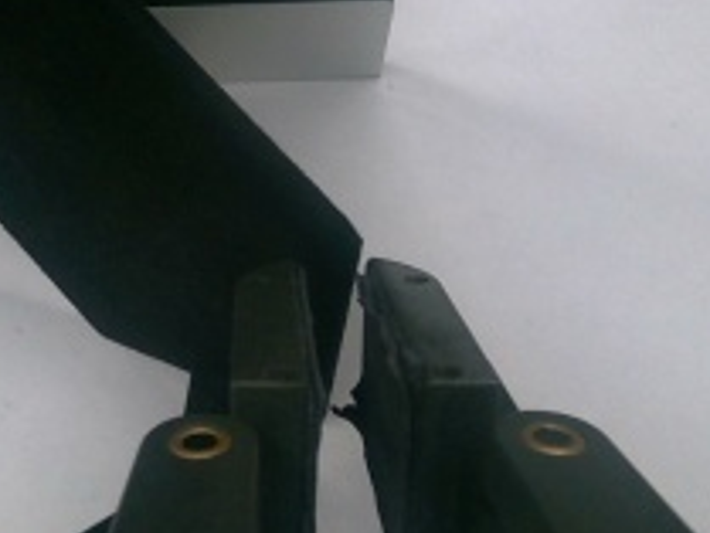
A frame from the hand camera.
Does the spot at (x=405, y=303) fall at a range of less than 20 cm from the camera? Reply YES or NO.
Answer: YES
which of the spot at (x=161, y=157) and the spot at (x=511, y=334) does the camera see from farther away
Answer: the spot at (x=511, y=334)
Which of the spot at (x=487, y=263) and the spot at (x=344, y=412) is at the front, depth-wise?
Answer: the spot at (x=344, y=412)
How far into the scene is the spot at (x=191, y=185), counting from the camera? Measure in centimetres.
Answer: about 9.7 cm
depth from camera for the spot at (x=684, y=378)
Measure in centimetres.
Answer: about 14.7 cm
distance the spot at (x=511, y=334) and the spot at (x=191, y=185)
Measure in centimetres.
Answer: about 7.8 cm
